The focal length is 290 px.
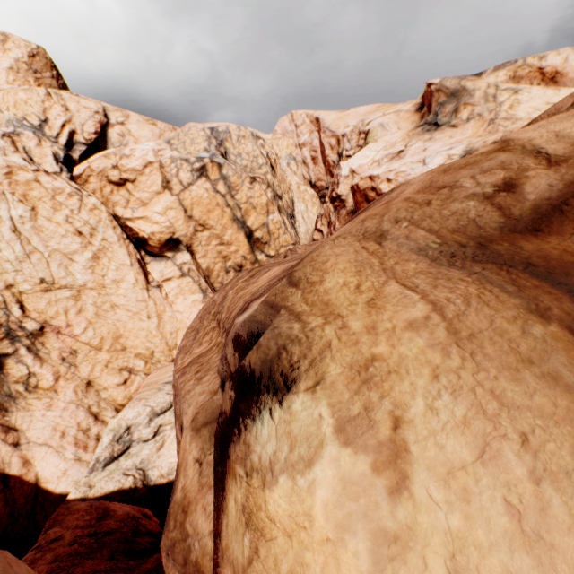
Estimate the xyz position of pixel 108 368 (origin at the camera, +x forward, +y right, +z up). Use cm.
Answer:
(1928, -1202, -545)

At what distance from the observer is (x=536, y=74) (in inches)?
1057

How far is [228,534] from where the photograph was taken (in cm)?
193

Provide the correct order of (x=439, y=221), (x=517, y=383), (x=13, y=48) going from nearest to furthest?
(x=517, y=383) → (x=439, y=221) → (x=13, y=48)

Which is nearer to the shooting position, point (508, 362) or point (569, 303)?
point (508, 362)

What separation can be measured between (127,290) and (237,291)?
1846cm

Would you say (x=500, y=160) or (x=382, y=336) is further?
(x=500, y=160)

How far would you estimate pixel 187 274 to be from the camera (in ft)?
85.4

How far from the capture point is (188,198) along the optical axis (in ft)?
88.0

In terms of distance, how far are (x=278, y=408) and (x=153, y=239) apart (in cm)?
2678

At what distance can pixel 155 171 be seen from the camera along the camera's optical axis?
86.2 feet

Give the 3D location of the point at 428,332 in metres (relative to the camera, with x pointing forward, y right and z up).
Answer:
(2.16, 1.06, -0.34)

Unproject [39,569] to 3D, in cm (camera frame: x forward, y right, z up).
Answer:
(967, -836, -951)

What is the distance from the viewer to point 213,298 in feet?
29.8

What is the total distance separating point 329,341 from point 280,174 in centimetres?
3790

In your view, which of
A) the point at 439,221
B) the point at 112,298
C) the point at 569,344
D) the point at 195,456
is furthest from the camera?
the point at 112,298

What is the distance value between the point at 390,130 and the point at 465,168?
35.8 meters

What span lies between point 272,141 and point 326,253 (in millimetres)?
48895

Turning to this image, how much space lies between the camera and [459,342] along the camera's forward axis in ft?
6.72

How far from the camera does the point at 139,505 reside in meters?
14.6

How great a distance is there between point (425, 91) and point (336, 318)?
40.6m

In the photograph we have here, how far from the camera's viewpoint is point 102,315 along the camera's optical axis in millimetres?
20641

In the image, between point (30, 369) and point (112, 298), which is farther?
point (112, 298)
